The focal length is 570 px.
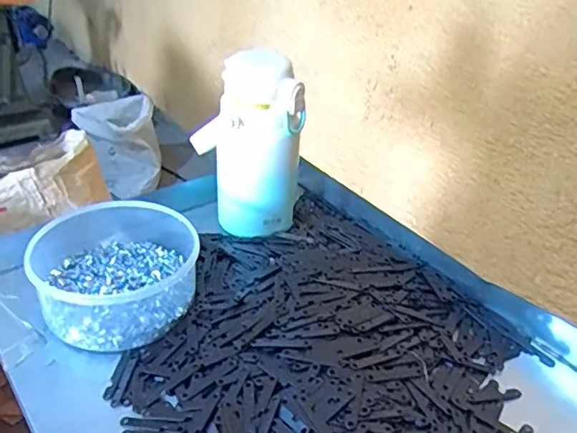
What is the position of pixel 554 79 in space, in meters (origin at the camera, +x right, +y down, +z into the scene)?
(0.564, -0.289, 1.214)

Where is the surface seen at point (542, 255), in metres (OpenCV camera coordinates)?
(0.596, 0.091, 1.340)

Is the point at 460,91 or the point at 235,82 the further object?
the point at 460,91

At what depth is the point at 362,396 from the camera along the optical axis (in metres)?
0.444

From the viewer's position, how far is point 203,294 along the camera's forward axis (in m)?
0.554

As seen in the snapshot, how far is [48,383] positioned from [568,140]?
1129mm

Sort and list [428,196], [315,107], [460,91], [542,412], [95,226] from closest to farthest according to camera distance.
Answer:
[542,412] < [95,226] < [460,91] < [428,196] < [315,107]

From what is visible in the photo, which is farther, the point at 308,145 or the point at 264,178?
the point at 308,145

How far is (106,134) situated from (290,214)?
1.795 metres

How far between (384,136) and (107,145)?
3.937 ft

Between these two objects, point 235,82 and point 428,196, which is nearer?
point 235,82

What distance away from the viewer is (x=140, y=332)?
50.4 cm

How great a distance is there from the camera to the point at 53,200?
3.915ft

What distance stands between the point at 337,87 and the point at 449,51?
0.450 meters

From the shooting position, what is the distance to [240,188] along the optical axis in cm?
62.0

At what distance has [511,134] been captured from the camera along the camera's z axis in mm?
1329

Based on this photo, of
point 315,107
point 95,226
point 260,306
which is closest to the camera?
point 260,306

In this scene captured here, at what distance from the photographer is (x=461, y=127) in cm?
144.5

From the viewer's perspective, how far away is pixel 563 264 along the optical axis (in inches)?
51.32

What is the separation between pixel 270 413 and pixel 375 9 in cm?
138.9

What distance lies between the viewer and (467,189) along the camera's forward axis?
148.8 cm

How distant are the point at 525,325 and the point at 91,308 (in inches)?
15.63

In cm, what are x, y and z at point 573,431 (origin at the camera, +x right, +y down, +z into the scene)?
(22.5, 17.0, 45.1)
